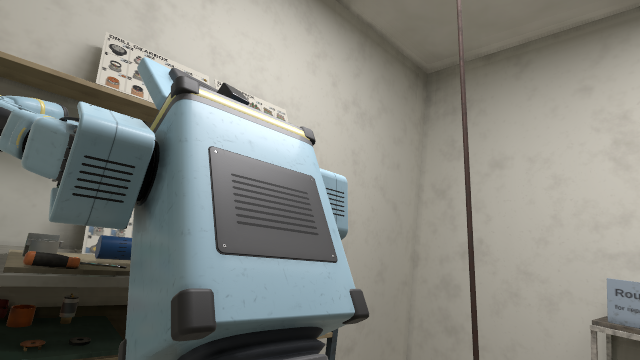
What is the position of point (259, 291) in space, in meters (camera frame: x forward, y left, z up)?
(0.471, 0.086, -0.158)

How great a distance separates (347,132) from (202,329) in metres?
1.965

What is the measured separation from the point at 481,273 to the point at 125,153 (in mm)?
2389

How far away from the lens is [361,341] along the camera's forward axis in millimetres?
2251

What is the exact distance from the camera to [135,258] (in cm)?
56.6

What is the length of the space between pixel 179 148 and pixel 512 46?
8.964 ft

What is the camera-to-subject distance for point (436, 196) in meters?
2.685

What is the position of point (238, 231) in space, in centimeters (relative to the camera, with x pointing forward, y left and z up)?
(50.3, 12.3, -7.8)

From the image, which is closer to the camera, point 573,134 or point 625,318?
point 625,318

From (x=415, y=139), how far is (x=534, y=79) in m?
0.922

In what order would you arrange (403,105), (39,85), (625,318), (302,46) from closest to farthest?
(39,85) → (625,318) → (302,46) → (403,105)

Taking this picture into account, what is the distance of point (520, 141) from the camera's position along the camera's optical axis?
2.304 m

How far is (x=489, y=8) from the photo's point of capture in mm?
2145

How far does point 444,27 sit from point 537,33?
0.631 metres

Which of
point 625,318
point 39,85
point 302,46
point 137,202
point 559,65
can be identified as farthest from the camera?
point 559,65

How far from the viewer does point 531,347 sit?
6.586 ft

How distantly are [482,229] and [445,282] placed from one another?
1.578 ft

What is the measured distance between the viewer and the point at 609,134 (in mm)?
1951

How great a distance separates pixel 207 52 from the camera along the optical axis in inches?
63.95

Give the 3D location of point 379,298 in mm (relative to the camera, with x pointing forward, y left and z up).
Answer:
(2399, -429, -855)

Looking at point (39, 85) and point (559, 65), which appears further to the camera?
point (559, 65)

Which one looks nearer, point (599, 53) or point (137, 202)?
point (137, 202)

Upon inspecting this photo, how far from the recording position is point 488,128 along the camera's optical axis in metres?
2.490
